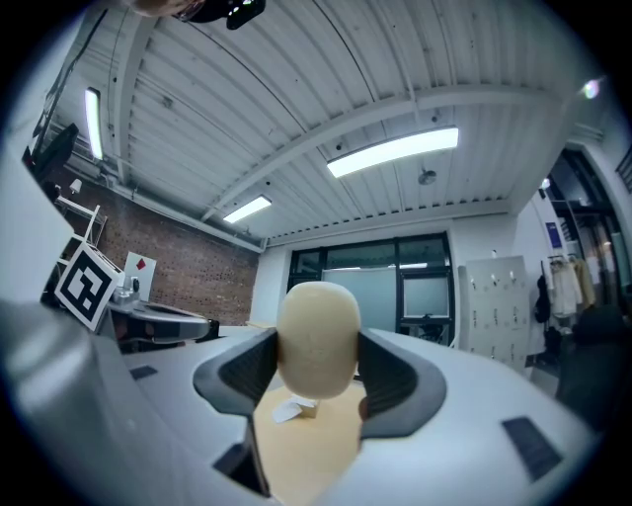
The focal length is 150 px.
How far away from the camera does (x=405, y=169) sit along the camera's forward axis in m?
1.525

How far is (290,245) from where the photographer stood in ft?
12.234

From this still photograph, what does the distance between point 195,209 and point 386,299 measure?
4377mm

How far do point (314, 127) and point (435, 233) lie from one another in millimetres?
2601

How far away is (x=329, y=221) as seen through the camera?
2.995 m

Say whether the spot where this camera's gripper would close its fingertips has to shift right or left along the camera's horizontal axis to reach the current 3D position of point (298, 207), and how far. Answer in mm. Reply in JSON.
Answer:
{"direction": "left", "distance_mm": 346}

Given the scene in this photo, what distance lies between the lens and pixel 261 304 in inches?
144.92

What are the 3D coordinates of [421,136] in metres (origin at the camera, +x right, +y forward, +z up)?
(0.777, 0.813, 0.906)

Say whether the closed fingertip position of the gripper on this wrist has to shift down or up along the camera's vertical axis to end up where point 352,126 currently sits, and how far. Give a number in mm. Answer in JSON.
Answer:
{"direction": "up", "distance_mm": 1120}

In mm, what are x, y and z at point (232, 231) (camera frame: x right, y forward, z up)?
(-2246, 3566, 652)

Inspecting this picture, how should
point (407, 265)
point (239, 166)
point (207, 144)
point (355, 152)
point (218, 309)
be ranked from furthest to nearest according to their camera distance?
point (218, 309)
point (407, 265)
point (239, 166)
point (207, 144)
point (355, 152)

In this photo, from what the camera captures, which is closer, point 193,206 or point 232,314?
point 193,206

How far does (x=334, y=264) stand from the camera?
329.3 cm

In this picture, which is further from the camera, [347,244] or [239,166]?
[347,244]

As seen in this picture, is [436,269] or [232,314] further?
[232,314]

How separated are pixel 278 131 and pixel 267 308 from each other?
3568 mm

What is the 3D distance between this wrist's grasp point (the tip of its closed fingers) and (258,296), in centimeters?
419.2

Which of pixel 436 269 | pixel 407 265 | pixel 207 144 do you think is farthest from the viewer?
pixel 407 265

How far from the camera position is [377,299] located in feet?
8.375

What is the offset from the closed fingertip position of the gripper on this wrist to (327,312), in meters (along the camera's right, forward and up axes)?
(0.012, -0.018, 0.019)

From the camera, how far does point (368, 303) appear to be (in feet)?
8.607

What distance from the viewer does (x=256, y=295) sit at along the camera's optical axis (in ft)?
12.738

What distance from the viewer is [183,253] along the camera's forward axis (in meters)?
2.562

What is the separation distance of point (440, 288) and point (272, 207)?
3.282m

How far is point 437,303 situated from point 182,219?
4.928 m

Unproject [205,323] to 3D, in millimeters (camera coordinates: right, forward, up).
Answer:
(-153, 165, -91)

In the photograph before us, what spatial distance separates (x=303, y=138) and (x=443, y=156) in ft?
5.113
